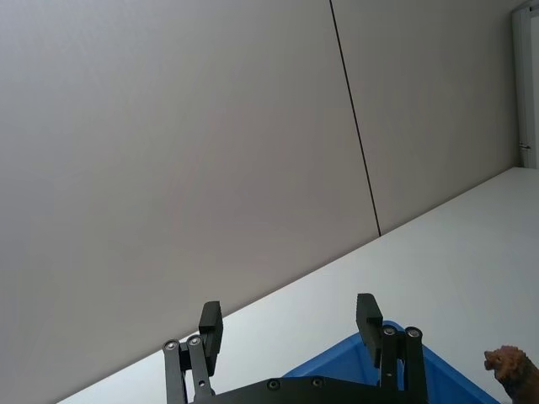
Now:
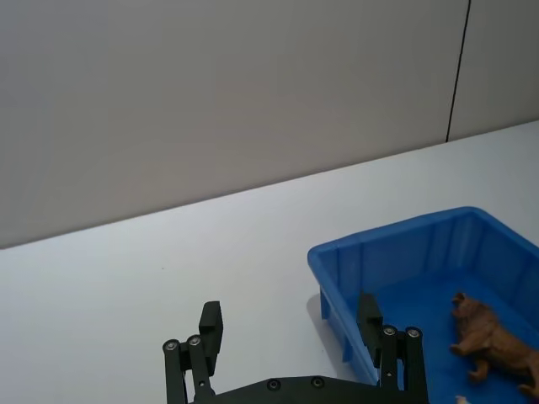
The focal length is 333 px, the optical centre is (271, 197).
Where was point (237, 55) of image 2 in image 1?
[175, 216]
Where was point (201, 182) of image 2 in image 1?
[164, 330]
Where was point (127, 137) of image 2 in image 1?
[87, 308]
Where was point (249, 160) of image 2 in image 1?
[205, 298]
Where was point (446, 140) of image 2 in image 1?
[379, 234]
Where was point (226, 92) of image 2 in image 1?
[171, 247]
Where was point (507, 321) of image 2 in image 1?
out of view
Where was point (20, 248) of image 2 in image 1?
out of view
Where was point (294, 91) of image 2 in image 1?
[231, 231]
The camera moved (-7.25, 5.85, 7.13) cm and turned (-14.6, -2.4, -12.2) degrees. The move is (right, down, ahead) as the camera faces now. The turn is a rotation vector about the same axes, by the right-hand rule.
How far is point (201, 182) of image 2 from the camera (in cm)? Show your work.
Match in image 1: (164, 330)
Lens distortion: small
Corrected for the turn = (164, 330) rotated by (14.6, 2.4, 12.2) degrees = (169, 217)
Parallax in y = 217 − 182 = 35 px
Pixels from centre = 217 − 197 = 20 px
Depth = (focal length × move down − pixels from centre × move ahead) / parallax = (333 × 5.85 − 20 × 7.13) / 35 = (1948.05 − 142.6) / 35 = 1805.45 / 35 = 51.6 cm
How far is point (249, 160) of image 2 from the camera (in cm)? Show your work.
Match in image 1: (205, 298)
Lens distortion: small
Corrected for the turn = (205, 298) rotated by (14.6, 2.4, 12.2) degrees = (211, 197)
Parallax in x = 211 − 249 = -38 px
Pixels from centre = 211 − 271 = -60 px
Depth = (focal length × move right − pixels from centre × move ahead) / parallax = (333 × (-7.25) − (-60) × 7.13) / (-38) = (-2414.25 − (-427.8)) / (-38) = -1986.45 / (-38) = 52.3 cm
